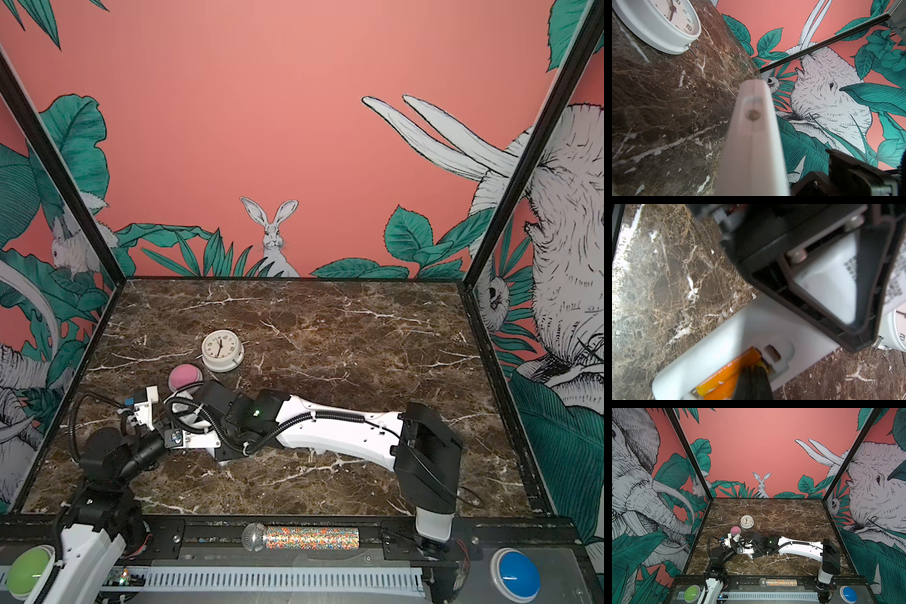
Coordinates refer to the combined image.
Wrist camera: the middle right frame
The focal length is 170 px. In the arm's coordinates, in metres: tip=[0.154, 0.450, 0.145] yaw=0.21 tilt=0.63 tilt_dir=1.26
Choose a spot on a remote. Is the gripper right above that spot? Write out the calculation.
Remote: pixel (713, 353)
Spot straight below the gripper: (712, 328)
Offset right in the picture ≈ -0.017 m
Offset up in the picture ≈ 0.012 m (as if seen from straight overhead; perspective puts the point's pixel below the landing spot)
Picture right, in the arm's axes = (cos(yaw), sin(yaw)) = (cos(0.21), sin(0.21)) = (0.978, 0.208)
Picture up, in the arm's axes = (-sin(yaw), cos(yaw)) = (-0.208, 0.978)
Move = offset right * picture right + offset up * picture up = -0.017 * (0.978, 0.208) + 0.012 * (-0.208, 0.978) = (-0.019, 0.008) m
Target = tip + move = (0.154, 0.450) + (-0.019, 0.008) = (0.135, 0.458) m
Distance to move = sqrt((-0.019)^2 + 0.008^2) = 0.021 m
Lined up (within 0.02 m)? 0.021 >= 0.02, so no
